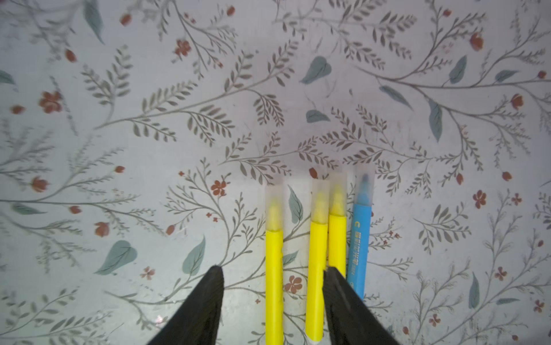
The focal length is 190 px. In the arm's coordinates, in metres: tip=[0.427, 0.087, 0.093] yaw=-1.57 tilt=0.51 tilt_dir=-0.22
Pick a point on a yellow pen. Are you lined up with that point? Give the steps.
Yellow pen: at (320, 186)
Going straight down, the gripper lands at: (264, 235)
Gap right in the image ≈ 0.049 m
Gap up in the image ≈ 0.039 m
Image right, in the arm's axes = (cos(yaw), sin(yaw)) = (cos(-1.57), sin(-1.57)) = (0.001, -1.000)
Image up, in the arm's axes = (-sin(yaw), cos(yaw)) = (1.000, 0.001)
Move = gap right · image right + gap up · image up = 0.049 · (0.001, -1.000) + 0.039 · (1.000, 0.001) = (0.039, -0.049) m
Target = tip + move = (0.427, 0.087) + (0.039, -0.049) = (0.466, 0.038) m
Distance to move = √(0.039² + (-0.049)²) = 0.063 m
Lined up (within 0.02 m)? 0.063 ≥ 0.02, so no
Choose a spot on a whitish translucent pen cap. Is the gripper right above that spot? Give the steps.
Whitish translucent pen cap: at (366, 170)
Going straight down, the gripper lands at: (264, 235)
Gap right in the image ≈ 0.093 m
Gap up in the image ≈ 0.053 m
Image right, in the arm's axes = (cos(yaw), sin(yaw)) = (cos(-1.57), sin(-1.57)) = (0.001, -1.000)
Image up, in the arm's axes = (-sin(yaw), cos(yaw)) = (1.000, 0.001)
Move = gap right · image right + gap up · image up = 0.093 · (0.001, -1.000) + 0.053 · (1.000, 0.001) = (0.053, -0.093) m
Target = tip + move = (0.427, 0.087) + (0.053, -0.093) = (0.480, -0.006) m
Distance to move = √(0.053² + (-0.093)²) = 0.107 m
Lined up (within 0.02 m)? 0.107 ≥ 0.02, so no
